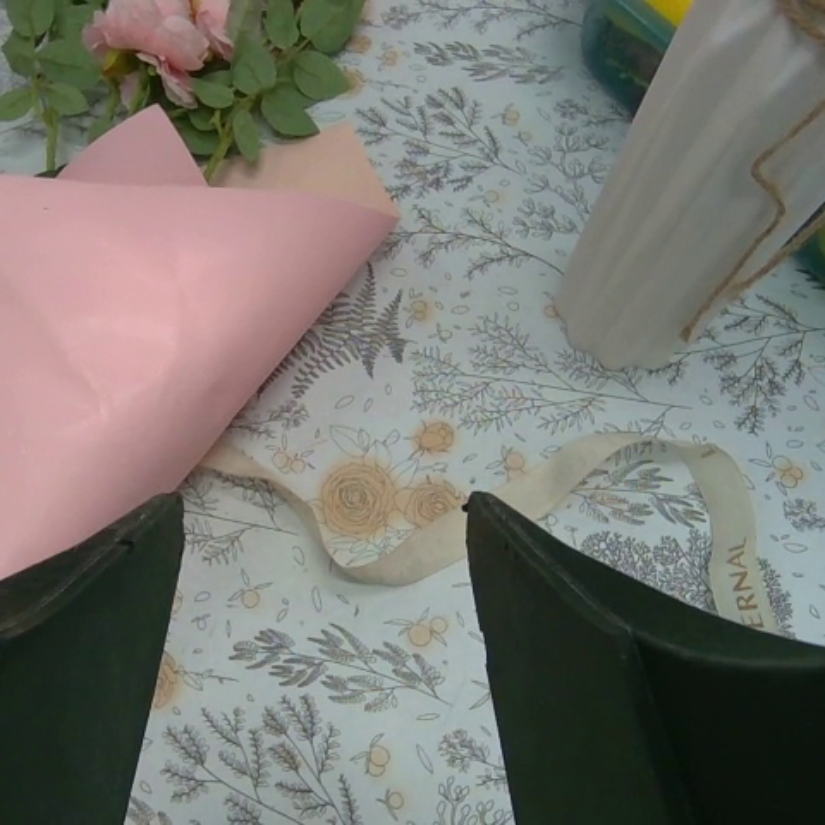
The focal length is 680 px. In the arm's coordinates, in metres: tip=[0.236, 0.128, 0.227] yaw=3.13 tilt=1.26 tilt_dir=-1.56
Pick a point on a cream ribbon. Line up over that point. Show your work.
Cream ribbon: at (433, 549)
Spot straight below the gripper: (360, 613)
Error right in the picture ≈ 0.040 m
Error up in the picture ≈ 0.032 m
Picture right, in the arm's axes = (cos(yaw), sin(yaw)) = (cos(3.13), sin(3.13)) = (-1.000, 0.012)
Picture up, in the arm's axes = (-sin(yaw), cos(yaw)) = (-0.012, -1.000)
Move = error right × picture right + error up × picture up = 0.040 × (-1.000, 0.012) + 0.032 × (-0.012, -1.000) = (-0.040, -0.032) m
Target = tip + move = (0.236, 0.128) + (-0.040, -0.032) = (0.196, 0.096) m
Length of the move = √((-0.040)² + (-0.032)²) = 0.051 m
Lined up already (within 0.02 m)? 0.051 ≥ 0.02, so no
